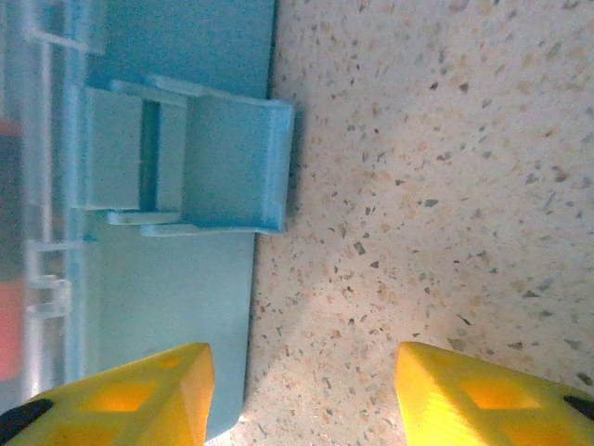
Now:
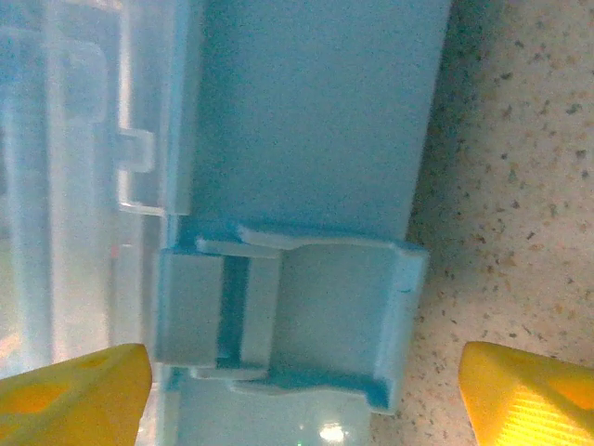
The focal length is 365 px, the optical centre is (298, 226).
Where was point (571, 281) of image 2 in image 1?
[317, 115]
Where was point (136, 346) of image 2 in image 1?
on the gripper
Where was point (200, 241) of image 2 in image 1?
moved
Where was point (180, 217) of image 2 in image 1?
moved
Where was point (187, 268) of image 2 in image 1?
moved
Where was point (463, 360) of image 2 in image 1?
on the gripper
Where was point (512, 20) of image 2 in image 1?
out of view
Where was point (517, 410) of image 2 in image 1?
on the gripper
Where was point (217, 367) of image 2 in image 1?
moved
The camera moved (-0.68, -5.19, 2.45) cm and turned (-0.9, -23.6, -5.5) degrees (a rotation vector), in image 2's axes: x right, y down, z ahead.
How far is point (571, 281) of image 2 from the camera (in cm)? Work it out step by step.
In image 1: (317, 115)
Lens distortion: small
With the camera's turn undone = (317, 115) rotated by (0.9, 23.6, 5.5) degrees = (494, 105)
Disparity in y = 105 - 281 = -176 px
Pixels from centre = 105 - 226 = -121 px
Depth = (focal length * move down - pixels from centre * move ahead) / disparity = (365 * (-5.19) - (-121) * 2.45) / (-176) = (-1894.35 - (-296.45)) / (-176) = -1597.9 / (-176) = 9.1 cm
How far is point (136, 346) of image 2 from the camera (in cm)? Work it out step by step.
In image 1: it moves with the camera, so can't triangulate
Depth by eye: about 8.8 cm
